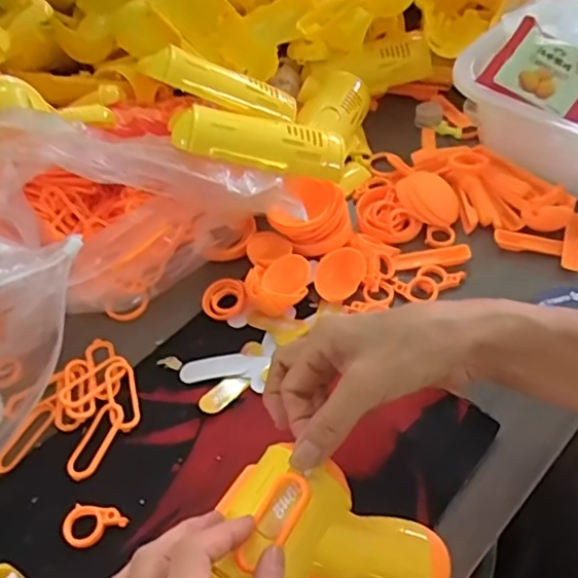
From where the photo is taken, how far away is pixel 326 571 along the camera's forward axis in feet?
1.02

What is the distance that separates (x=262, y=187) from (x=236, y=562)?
0.807 ft

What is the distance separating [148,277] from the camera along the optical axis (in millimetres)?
468

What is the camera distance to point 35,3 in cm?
51.9

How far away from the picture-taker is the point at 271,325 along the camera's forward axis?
0.45m

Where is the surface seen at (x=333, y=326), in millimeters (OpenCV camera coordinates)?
(25, 21, 319)

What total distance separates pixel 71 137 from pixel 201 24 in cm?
24.0

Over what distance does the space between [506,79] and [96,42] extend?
0.40 metres

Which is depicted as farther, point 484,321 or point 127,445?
point 127,445

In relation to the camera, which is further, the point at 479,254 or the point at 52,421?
the point at 479,254

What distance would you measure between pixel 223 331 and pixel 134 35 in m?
0.31

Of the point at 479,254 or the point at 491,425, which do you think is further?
the point at 479,254

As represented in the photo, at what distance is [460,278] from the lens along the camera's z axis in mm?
460

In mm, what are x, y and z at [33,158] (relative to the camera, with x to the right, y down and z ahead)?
(-176, -90, 399)

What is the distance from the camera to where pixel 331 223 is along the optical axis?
18.40 inches

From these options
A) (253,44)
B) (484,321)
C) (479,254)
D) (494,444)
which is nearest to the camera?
(484,321)

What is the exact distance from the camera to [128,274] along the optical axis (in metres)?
0.47

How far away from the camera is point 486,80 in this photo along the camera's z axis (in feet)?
1.54

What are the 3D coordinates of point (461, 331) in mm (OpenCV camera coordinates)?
(84, 21, 283)

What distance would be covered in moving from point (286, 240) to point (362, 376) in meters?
0.21

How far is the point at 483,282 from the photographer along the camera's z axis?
0.46 m

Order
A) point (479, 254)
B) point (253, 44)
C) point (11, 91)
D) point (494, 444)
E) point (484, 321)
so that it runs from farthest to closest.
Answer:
point (253, 44) → point (479, 254) → point (11, 91) → point (494, 444) → point (484, 321)

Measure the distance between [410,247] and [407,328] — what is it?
0.677 feet
